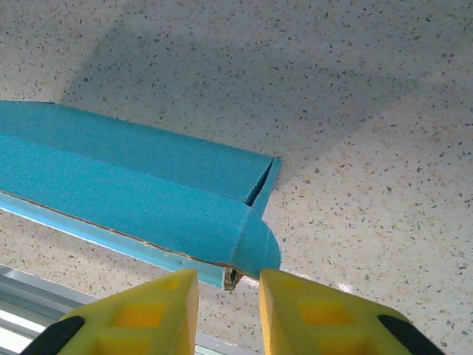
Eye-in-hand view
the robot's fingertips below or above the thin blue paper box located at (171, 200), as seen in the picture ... below
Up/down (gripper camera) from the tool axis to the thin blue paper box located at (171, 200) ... up
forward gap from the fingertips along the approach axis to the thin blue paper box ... 3.1 centimeters
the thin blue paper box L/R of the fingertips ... left
